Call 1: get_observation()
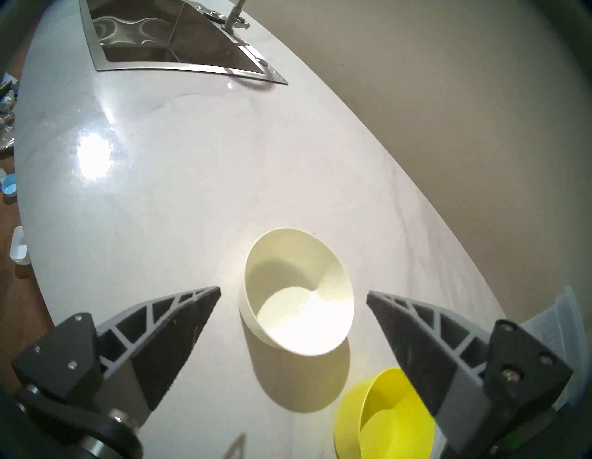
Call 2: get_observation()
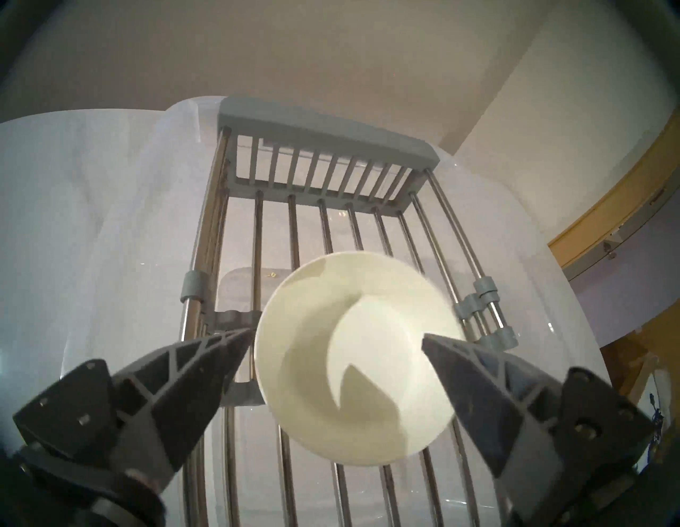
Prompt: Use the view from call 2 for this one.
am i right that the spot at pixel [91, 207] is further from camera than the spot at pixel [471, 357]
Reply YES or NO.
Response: YES.

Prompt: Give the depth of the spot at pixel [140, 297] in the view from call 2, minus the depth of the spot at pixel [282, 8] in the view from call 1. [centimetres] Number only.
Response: -57.5

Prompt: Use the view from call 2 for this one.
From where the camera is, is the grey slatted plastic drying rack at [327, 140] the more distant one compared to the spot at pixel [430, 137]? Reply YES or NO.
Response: NO.

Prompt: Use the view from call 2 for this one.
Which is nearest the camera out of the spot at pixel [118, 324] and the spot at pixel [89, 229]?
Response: spot at pixel [118, 324]

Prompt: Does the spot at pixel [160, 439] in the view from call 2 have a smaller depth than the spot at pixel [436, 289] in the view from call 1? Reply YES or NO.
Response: YES.

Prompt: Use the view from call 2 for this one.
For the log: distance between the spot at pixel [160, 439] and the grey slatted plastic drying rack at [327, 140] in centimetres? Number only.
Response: 23.7

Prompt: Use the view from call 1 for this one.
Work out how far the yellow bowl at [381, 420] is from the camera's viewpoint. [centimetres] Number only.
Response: 21.2

